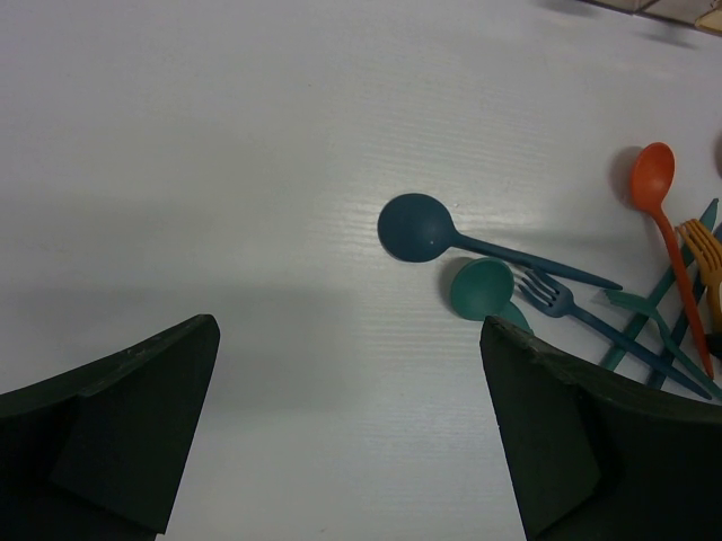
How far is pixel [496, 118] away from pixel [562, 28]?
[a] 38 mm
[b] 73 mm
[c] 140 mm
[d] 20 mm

b

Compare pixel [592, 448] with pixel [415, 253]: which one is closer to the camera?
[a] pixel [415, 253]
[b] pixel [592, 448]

b

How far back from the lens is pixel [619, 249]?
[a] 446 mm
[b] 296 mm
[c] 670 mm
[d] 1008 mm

b

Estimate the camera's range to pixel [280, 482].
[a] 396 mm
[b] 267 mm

b

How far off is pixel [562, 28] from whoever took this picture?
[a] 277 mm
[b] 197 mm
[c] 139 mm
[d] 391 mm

a

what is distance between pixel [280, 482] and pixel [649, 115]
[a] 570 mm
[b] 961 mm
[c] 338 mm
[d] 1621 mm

c

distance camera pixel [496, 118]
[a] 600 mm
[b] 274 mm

b

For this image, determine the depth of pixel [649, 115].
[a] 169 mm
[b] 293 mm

b

